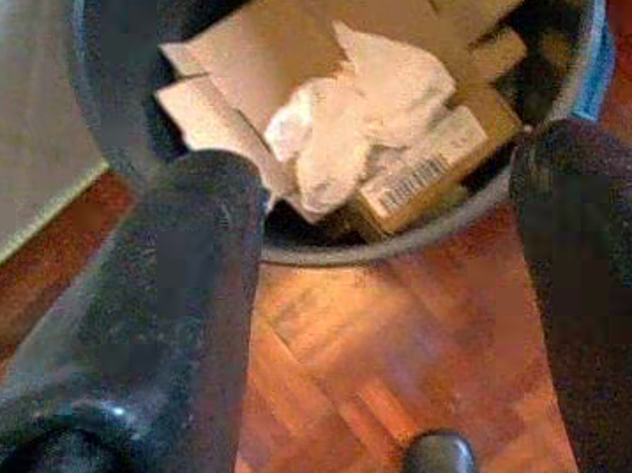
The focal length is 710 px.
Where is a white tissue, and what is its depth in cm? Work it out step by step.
Position in the image: (405, 83)
Edges: (359, 88), (440, 63)
Apparent size = sqrt((440 - 359)^2 + (88 - 63)^2) = 85 px
Actual size ≈ 6.1 cm
Depth = focal length * actual size / apparent size = 710 * 6.1 / 85 = 51.0 cm
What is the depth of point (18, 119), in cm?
53.3
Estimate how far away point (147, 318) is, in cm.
6.1
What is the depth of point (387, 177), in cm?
50.5
